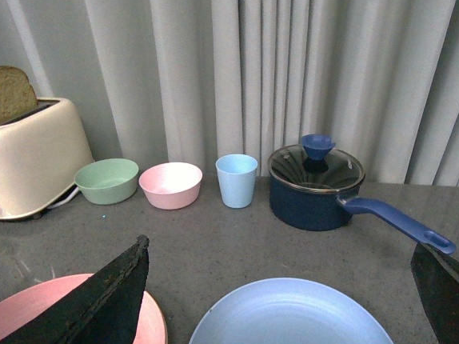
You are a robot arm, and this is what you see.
how far should the hand go to the side and up or down to be in front of the pink plate at (15, 311)
a: 28 cm left; 25 cm up
b: 28 cm right; 25 cm down
c: 28 cm left; 25 cm down
d: 28 cm right; 25 cm up
Answer: c: 28 cm left; 25 cm down
In a straight line, how far is the long handle from the fingertips?
a: 16 cm
b: 10 cm
c: 24 cm
d: 37 cm
Answer: d: 37 cm
Distance the end effector must still advance to draw even with the pink plate at (15, 311)?
a: 35 cm
b: 17 cm
c: 8 cm
d: 4 cm
Answer: b: 17 cm
